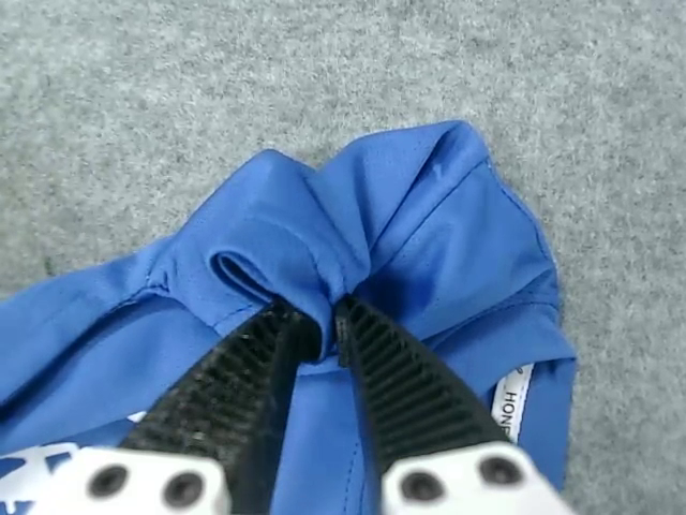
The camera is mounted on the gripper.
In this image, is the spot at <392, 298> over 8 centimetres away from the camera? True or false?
True.
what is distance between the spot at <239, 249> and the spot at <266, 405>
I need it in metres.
Around 0.049 metres.
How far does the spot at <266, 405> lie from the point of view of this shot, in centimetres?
Around 9.5 centimetres.
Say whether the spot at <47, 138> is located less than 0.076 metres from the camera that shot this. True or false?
False.
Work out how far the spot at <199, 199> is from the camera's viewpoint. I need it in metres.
Around 0.172 metres.
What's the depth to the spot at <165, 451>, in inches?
Around 3.2 inches.
